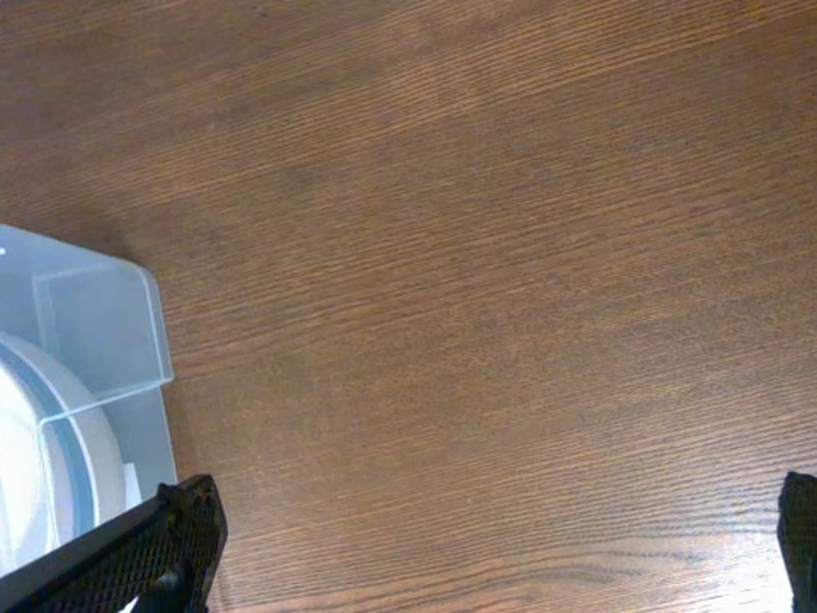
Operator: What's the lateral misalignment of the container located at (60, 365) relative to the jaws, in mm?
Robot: 233 left
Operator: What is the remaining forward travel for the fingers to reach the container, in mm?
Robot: 182
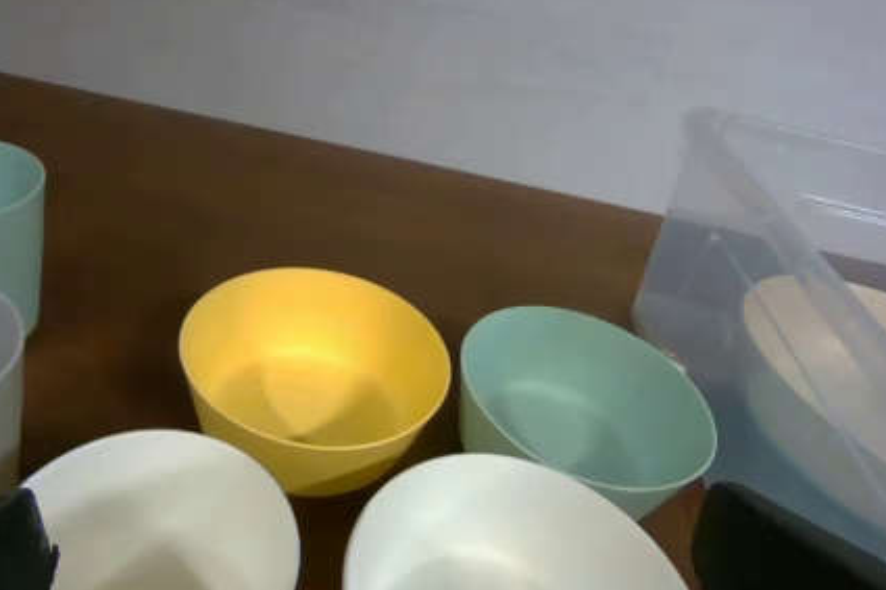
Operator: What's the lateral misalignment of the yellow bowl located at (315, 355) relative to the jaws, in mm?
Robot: 34 left
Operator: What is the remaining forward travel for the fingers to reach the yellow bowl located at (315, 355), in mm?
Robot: 235
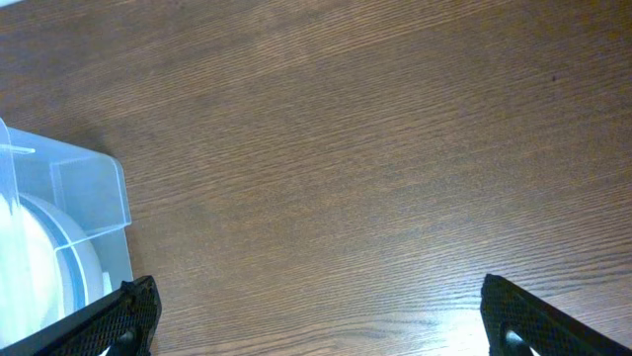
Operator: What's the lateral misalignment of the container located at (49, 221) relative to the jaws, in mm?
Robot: 226 left
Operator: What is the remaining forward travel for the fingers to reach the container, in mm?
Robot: 158
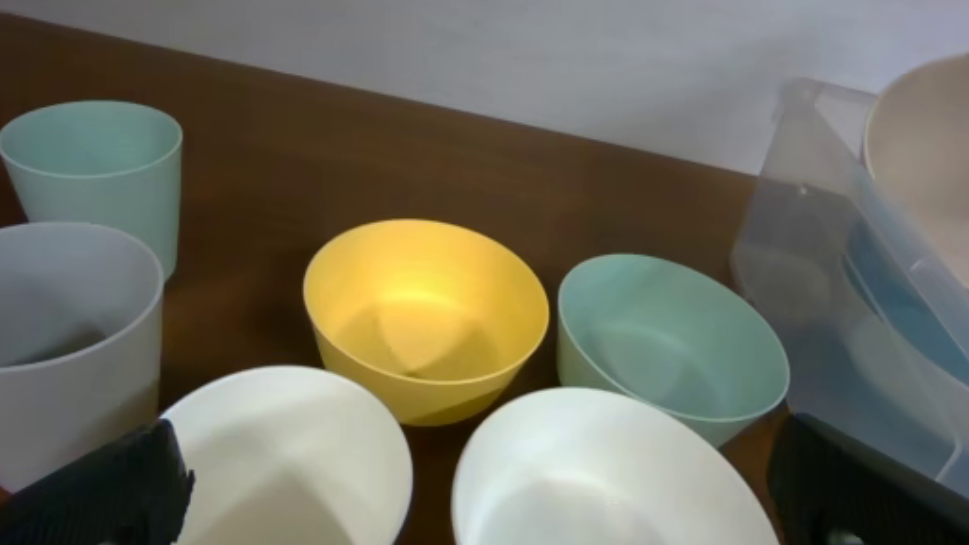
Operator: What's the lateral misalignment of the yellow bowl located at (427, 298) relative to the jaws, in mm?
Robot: 34 left
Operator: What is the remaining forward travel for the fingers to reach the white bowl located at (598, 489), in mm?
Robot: 122
